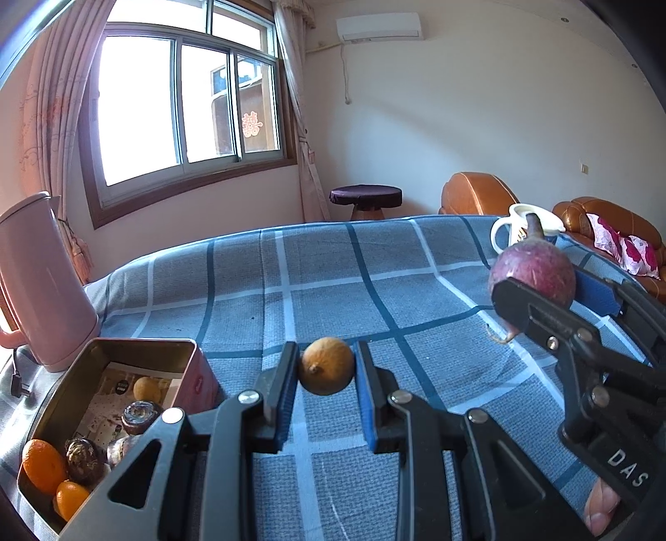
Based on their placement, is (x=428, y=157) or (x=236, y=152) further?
(x=428, y=157)

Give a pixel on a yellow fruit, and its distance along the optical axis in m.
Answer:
(145,389), 0.159 m

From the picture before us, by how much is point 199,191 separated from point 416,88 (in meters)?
2.018

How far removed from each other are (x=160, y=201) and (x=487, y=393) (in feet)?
4.374

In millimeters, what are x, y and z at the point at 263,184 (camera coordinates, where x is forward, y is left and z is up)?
(1746, 463, 739)

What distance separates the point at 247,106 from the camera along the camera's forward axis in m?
1.549

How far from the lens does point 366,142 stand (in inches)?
83.30

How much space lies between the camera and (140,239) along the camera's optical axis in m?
0.919

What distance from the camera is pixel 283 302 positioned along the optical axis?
30.2 centimetres

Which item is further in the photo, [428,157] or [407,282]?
[428,157]

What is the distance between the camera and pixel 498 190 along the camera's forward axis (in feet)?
3.395

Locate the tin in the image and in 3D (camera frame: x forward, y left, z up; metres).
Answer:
[137, 348], at (0.185, 0.176, -0.059)

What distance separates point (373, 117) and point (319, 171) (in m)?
0.782

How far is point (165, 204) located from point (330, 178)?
1.752m

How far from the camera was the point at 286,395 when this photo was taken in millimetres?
82

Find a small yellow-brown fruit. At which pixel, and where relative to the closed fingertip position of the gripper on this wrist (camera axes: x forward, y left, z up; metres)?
(328, 365), offset (-0.029, -0.001, 0.001)

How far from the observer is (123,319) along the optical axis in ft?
0.932

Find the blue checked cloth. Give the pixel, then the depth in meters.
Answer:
(333,283), 0.325 meters

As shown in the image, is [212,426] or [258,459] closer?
[212,426]

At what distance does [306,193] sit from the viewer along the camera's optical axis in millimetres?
2264

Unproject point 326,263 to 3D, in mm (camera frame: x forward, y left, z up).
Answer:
(340, 0, 28)

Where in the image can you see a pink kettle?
(37, 283)
